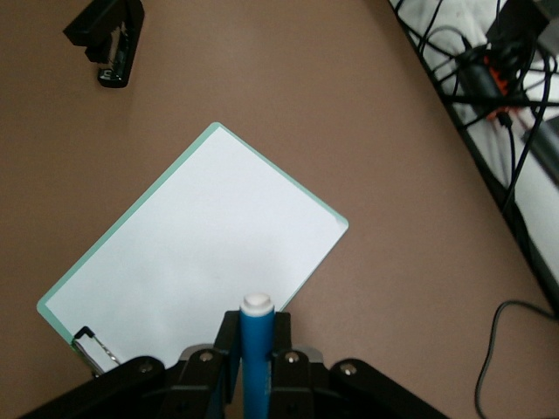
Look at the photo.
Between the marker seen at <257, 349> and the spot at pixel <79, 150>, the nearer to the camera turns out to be the marker seen at <257, 349>.
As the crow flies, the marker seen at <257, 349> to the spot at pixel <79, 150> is 413mm.
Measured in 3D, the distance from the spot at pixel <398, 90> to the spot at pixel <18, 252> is 521mm.
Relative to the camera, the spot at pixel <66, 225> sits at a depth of 412mm.
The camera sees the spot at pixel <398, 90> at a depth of 450mm.
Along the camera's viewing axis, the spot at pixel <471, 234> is 394mm out.
